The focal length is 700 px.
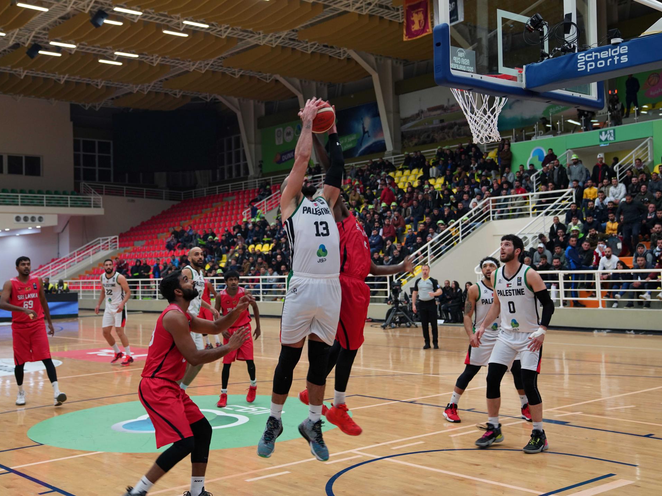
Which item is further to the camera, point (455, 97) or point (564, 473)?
point (455, 97)

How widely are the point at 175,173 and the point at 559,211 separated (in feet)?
92.6

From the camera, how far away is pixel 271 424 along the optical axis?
16.8 ft

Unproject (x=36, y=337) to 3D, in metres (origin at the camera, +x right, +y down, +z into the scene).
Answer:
(-3.73, 1.14, 8.93)

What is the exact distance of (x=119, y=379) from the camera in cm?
1127

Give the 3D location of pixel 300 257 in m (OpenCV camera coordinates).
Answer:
(-0.22, 0.07, 5.03)

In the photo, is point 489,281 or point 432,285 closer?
point 489,281

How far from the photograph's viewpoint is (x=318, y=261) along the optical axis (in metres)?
5.03

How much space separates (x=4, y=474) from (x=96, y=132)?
37.5 metres

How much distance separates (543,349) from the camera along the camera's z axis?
45.0ft

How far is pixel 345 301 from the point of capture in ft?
17.7

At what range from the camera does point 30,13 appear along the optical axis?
22949 mm

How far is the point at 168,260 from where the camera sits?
31.2 metres

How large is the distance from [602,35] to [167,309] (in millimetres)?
6285

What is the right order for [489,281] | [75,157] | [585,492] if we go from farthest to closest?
[75,157] → [489,281] → [585,492]

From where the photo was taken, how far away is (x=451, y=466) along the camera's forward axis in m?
5.85

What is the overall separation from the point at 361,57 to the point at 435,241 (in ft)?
38.3

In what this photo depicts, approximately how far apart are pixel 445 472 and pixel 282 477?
132cm

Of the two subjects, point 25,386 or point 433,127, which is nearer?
point 25,386

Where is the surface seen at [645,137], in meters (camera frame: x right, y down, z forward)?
(8.92, -3.13, 19.84)

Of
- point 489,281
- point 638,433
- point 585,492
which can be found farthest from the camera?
point 489,281

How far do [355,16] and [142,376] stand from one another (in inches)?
808

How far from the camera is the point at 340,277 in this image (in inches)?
214
